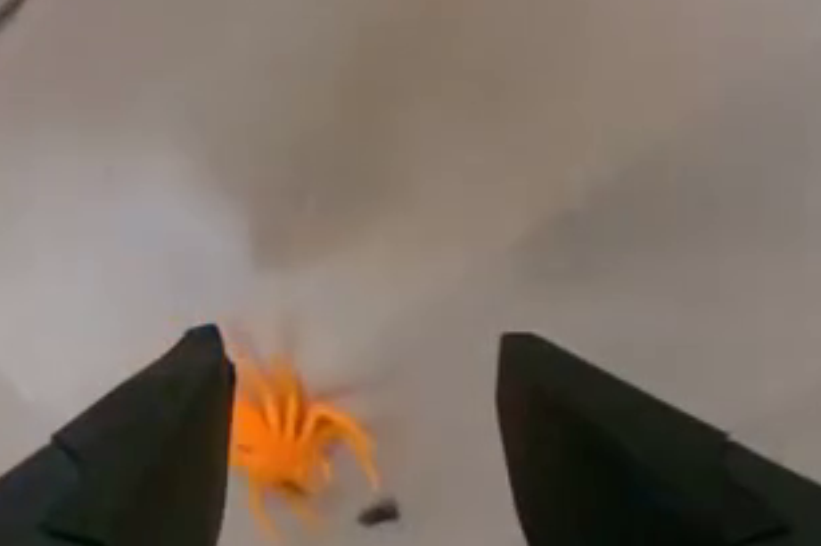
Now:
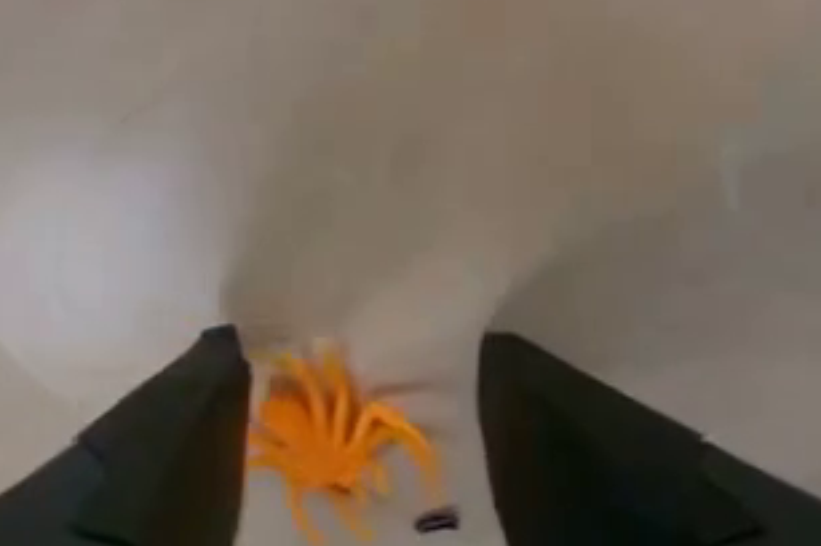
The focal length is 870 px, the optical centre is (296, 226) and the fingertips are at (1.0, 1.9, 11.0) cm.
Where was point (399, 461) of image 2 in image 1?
[343, 457]
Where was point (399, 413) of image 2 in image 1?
[342, 411]
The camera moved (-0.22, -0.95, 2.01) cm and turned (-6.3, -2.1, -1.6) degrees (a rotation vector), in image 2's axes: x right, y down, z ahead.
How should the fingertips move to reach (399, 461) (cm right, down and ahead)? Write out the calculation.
Same point in image 1: (343, 457)
Lens distortion: small
With the camera's turn undone = (343, 457) rotated by (6.3, 2.1, 1.6) degrees = (369, 359)
Parallax in y = 359 - 461 = -102 px
Pixels from centre = 359 - 226 = 133 px
Depth = (focal length * move down - pixels from centre * move ahead) / parallax = (870 * (-0.95) - 133 * 2.01) / (-102) = (-826.5 - 267.33) / (-102) = -1093.83 / (-102) = 10.7 cm
Right of the camera = (x - centre x) * depth / focal length = (399 - 296) * 10.7 / 870 = 1.3 cm
Down from the camera = (y - centre y) * depth / focal length = (461 - 226) * 10.7 / 870 = 2.9 cm
From the fingertips = (right, down, depth) - fingertips = (1.3, 2.9, 10.7) - (1.0, 1.9, 11.0) = (0.3, 1.0, -0.3) cm
Would the fingertips close on that exact spot? yes
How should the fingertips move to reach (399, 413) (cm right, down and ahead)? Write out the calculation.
Same point in image 1: (342, 411)
Lens distortion: small
With the camera's turn undone = (342, 411) rotated by (6.3, 2.1, 1.6) degrees = (369, 315)
Parallax in y = 315 - 413 = -98 px
Pixels from centre = 315 - 226 = 89 px
Depth = (focal length * move down - pixels from centre * move ahead) / parallax = (870 * (-0.95) - 89 * 2.01) / (-98) = (-826.5 - 178.89) / (-98) = -1005.39 / (-98) = 10.3 cm
Right of the camera = (x - centre x) * depth / focal length = (399 - 296) * 10.3 / 870 = 1.2 cm
Down from the camera = (y - centre y) * depth / focal length = (413 - 226) * 10.3 / 870 = 2.2 cm
From the fingertips = (right, down, depth) - fingertips = (1.2, 2.2, 10.3) - (1.0, 1.9, 11.0) = (0.2, 0.3, -0.7) cm
Would the fingertips close on that exact spot? yes
